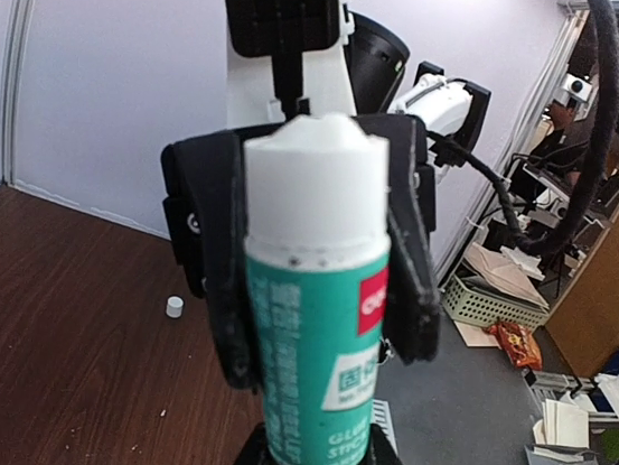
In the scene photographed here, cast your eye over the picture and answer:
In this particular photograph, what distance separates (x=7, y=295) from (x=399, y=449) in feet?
1.988

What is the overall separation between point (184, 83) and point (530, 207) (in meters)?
0.741

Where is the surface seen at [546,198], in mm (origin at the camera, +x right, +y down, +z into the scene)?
(522, -78, 718)

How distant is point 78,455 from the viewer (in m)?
0.300

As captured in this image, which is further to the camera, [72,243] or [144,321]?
[72,243]

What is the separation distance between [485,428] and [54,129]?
39.41 inches

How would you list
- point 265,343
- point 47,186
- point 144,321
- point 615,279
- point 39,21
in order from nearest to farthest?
point 265,343
point 144,321
point 39,21
point 47,186
point 615,279

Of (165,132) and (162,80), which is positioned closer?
(162,80)

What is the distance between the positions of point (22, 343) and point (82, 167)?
1.408 feet

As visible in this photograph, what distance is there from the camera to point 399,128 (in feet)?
0.350

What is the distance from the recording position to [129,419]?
0.365 metres

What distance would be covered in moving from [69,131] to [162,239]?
0.307 metres

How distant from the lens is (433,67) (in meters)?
0.398

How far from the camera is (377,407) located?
0.516 m

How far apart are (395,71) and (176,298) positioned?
466 millimetres

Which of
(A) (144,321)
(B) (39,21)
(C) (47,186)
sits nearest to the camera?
(A) (144,321)

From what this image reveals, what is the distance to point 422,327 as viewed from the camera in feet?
0.200

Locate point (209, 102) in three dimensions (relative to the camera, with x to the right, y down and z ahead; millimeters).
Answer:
(-180, -236, 642)

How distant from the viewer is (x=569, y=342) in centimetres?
233.1

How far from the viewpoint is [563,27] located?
21.79 inches

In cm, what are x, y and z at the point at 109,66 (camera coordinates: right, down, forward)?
(-37.7, -31.5, 60.0)

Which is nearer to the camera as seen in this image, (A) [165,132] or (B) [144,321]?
(B) [144,321]

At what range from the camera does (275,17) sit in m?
0.108
